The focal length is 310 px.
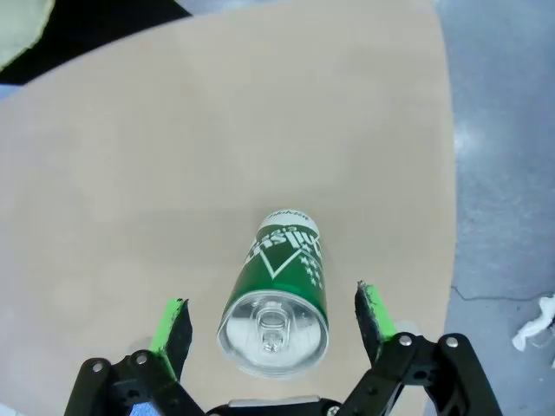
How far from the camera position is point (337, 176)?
254 mm

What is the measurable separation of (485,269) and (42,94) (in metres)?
1.532

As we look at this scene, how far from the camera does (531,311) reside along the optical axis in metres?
1.199

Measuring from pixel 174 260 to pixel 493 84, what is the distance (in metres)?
1.308

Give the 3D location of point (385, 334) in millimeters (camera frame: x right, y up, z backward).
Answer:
(40, -44, -104)

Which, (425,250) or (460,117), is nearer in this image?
(425,250)

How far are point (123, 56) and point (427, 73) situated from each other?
0.269 m

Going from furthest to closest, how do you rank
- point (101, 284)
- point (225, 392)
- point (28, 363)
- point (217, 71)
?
point (28, 363), point (225, 392), point (101, 284), point (217, 71)

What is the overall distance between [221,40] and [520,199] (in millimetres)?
1389

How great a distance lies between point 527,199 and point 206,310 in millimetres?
1412

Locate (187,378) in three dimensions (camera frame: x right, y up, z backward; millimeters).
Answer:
(-107, -198, -329)

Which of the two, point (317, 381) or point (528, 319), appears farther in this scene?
point (528, 319)

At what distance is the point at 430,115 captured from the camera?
0.773 feet

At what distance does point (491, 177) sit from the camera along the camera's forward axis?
1061 mm

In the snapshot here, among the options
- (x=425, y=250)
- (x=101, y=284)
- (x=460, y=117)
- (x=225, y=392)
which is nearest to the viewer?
(x=425, y=250)

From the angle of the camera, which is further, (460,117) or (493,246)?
(493,246)

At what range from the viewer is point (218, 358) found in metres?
0.315

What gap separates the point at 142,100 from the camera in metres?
0.247

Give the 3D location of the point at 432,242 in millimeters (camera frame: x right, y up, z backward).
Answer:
(143, -26, -264)

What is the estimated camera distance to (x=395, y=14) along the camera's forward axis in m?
0.215

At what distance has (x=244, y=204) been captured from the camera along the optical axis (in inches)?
10.46

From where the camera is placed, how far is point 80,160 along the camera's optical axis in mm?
264

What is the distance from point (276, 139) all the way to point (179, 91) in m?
0.093
